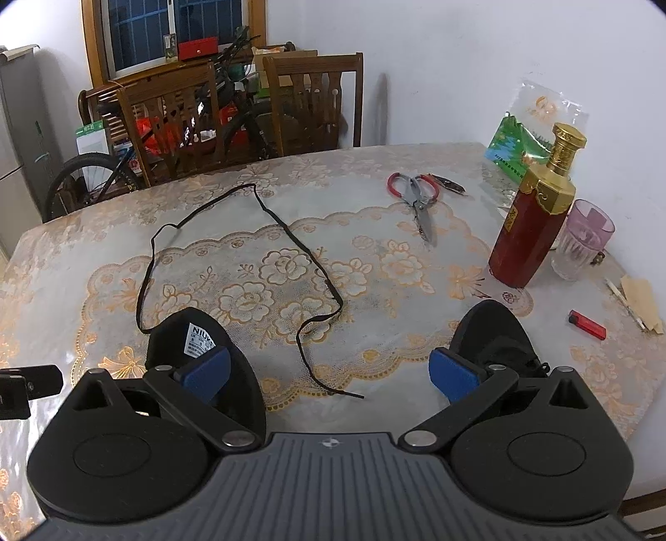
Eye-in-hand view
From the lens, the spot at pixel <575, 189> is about 28.5 centimeters away.
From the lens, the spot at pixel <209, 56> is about 157.5 centimeters away.
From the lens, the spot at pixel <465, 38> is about 66.4 centimeters away.
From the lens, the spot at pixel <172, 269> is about 42.3 centimeters away.
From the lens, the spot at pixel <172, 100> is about 97.4 centimeters away.
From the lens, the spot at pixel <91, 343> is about 32.2 centimeters away.
